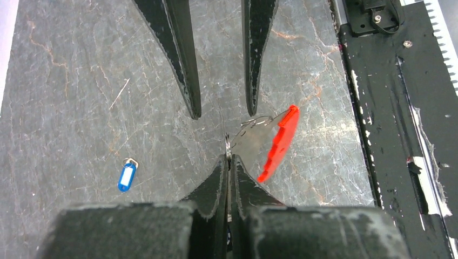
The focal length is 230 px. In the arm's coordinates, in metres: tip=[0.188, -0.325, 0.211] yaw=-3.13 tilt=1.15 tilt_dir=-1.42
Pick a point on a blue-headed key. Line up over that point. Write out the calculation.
Blue-headed key: pixel (127, 176)
Going straight down, the gripper lands at: (271, 175)
Offset right in the picture ≈ -0.238 m
Offset up in the picture ≈ 0.003 m
Picture right, in the arm's axes = (cos(yaw), sin(yaw)) = (cos(-3.13), sin(-3.13)) = (-1.000, -0.012)
Picture up, in the arm's axes = (-sin(yaw), cos(yaw)) = (0.012, -1.000)
Move = offset right × picture right + offset up × picture up = -0.238 × (-1.000, -0.012) + 0.003 × (0.012, -1.000) = (0.238, 0.000) m
New position = tip + move = (0.188, -0.325) + (0.238, 0.000) = (0.426, -0.325) m
Distance to move = √(0.238² + 0.000²) = 0.238 m
Lined up to begin with (within 0.02 m)? 0.238 ≥ 0.02, so no
